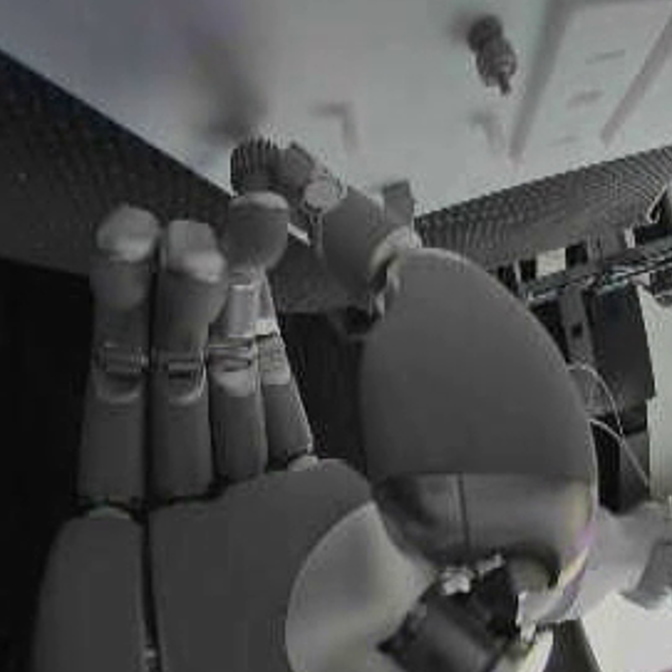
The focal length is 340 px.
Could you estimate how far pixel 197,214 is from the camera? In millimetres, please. 187 mm
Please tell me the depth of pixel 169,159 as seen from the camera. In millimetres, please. 131 mm
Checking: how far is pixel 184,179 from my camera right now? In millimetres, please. 150 mm
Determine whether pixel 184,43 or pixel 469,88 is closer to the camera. pixel 184,43
